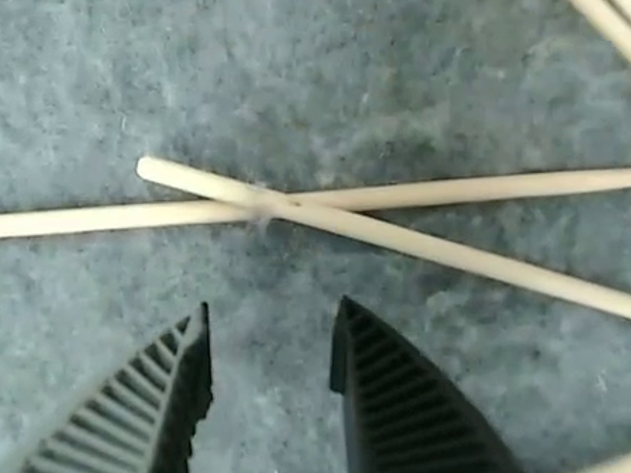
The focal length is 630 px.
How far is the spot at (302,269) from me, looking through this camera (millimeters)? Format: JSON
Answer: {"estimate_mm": 161}
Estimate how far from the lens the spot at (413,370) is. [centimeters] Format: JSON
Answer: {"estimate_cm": 10.8}
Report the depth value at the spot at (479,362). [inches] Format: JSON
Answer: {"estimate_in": 6.4}
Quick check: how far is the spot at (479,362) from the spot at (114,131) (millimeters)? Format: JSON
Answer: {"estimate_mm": 109}
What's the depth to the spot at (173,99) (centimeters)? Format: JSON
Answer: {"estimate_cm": 16.0}
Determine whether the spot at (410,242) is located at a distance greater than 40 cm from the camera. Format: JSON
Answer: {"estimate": false}
